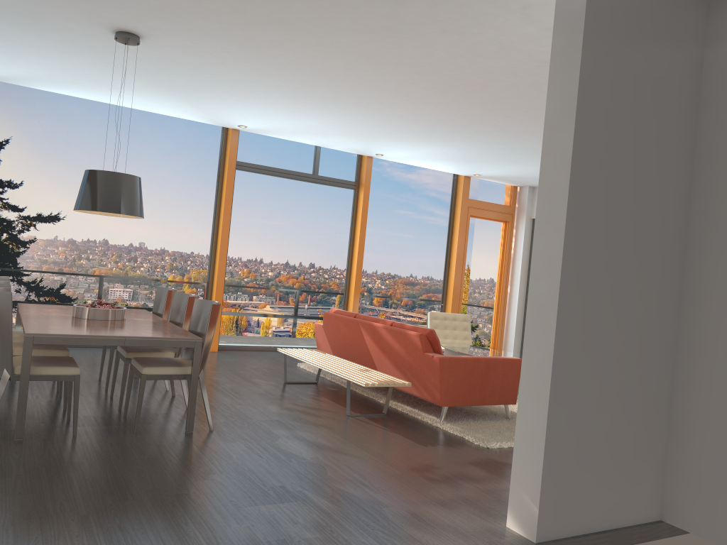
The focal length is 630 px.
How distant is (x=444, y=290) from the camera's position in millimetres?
11027

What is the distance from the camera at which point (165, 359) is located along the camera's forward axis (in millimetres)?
4984

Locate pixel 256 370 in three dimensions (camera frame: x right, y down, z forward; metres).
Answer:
(-1.30, 1.26, 7.64)

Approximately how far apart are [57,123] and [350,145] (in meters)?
3.87

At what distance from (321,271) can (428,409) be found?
411cm

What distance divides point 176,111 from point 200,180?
1.10 metres

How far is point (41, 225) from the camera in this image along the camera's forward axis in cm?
787

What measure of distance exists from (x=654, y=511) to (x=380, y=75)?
415 centimetres

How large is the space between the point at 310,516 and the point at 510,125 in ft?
17.1

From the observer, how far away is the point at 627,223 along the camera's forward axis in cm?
353

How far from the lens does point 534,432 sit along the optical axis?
11.0 ft

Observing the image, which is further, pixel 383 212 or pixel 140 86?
pixel 383 212

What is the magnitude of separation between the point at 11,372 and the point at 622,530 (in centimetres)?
392

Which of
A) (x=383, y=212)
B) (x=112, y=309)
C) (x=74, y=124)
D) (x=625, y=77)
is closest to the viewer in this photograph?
(x=625, y=77)

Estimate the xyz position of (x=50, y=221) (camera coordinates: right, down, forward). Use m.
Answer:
(-3.94, -0.57, 7.92)

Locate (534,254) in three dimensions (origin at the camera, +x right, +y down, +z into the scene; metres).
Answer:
(0.94, -0.07, 3.46)

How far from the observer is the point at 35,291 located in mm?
7872

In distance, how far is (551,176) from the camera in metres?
3.40

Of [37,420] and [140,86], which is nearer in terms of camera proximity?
[37,420]

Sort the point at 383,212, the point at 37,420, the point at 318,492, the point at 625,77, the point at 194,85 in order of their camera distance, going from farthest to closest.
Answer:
the point at 383,212, the point at 194,85, the point at 37,420, the point at 318,492, the point at 625,77

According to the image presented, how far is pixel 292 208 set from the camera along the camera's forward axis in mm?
9555

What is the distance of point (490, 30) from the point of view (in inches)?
180
